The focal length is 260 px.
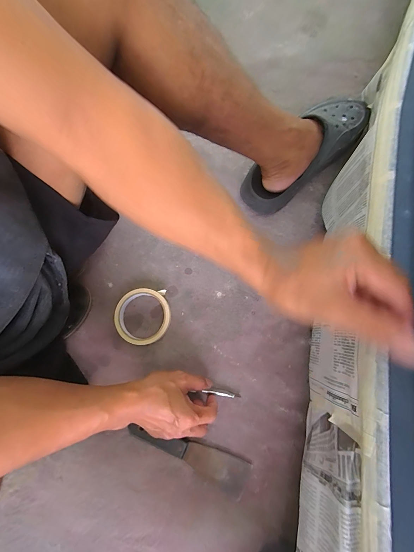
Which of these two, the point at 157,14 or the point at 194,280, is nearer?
the point at 157,14

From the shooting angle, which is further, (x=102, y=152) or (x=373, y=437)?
(x=373, y=437)

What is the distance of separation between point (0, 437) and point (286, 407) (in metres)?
0.37

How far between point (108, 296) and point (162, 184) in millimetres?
300

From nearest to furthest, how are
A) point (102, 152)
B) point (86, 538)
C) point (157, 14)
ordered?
point (102, 152) → point (157, 14) → point (86, 538)

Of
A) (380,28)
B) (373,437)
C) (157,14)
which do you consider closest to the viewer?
(373,437)

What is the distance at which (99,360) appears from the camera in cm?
43.8

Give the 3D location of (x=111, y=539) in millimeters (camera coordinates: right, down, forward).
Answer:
(-140, 384, 378)

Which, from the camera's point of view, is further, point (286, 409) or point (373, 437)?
point (286, 409)

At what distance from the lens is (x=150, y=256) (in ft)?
1.59

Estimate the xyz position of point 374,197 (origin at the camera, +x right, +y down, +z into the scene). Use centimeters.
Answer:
(19.2, -9.0, 29.7)

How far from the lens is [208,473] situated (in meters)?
0.39

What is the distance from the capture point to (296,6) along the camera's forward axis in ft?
2.03

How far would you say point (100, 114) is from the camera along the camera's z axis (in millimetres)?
198

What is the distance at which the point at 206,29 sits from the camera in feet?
0.99

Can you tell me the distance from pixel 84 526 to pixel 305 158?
66.2 centimetres

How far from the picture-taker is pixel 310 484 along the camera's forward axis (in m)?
0.32

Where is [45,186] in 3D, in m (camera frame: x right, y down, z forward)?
(-0.190, -0.105, 0.305)

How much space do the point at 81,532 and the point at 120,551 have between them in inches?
2.48

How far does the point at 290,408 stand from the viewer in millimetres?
417

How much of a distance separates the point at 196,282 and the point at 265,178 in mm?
220

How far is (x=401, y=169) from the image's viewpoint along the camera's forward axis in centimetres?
27.6

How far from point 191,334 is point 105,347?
14.9 centimetres
